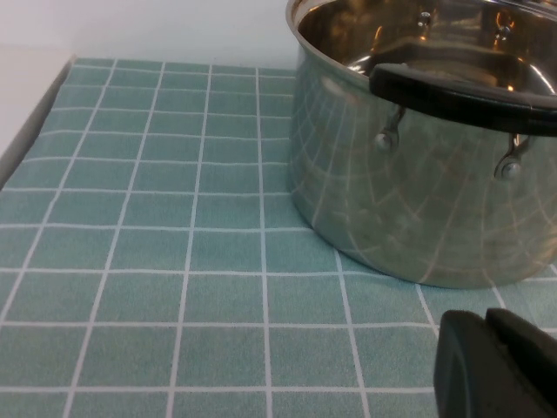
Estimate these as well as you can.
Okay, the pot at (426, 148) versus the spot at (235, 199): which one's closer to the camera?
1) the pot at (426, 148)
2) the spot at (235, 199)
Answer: 1)
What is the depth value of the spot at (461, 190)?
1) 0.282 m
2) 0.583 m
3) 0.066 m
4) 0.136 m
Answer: 1)
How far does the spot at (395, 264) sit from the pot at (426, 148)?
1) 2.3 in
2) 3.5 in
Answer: 2)
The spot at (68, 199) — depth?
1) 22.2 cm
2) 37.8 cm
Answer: 2)
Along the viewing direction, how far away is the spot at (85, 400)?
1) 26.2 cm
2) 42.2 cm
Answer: 1)
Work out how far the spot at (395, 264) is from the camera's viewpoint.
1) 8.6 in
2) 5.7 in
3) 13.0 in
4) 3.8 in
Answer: 3)
